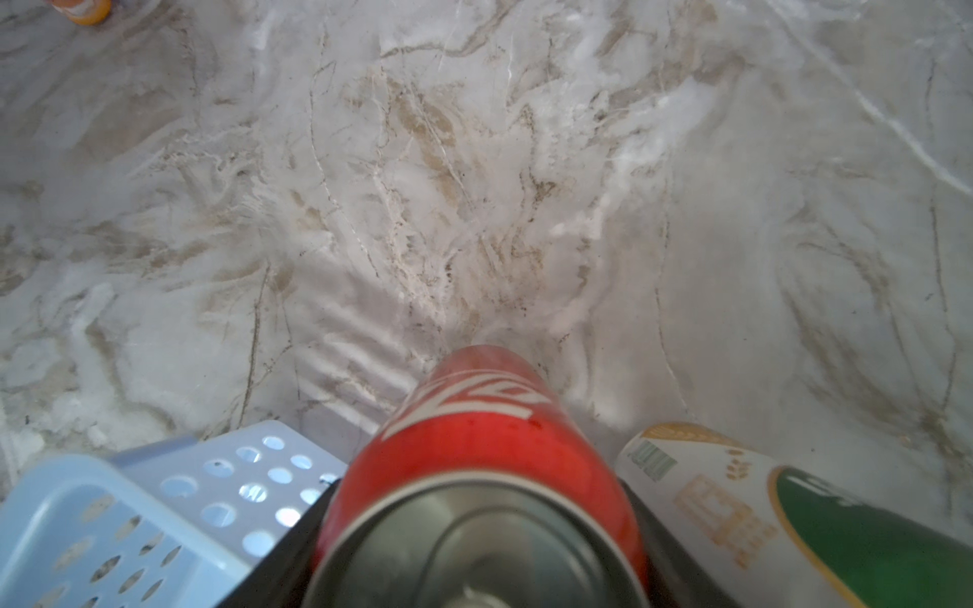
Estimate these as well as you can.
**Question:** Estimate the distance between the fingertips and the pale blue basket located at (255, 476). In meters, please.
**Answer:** 0.085 m in a straight line.

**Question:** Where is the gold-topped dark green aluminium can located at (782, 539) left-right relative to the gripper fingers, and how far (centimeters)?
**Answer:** From here, 6.9 cm to the right.

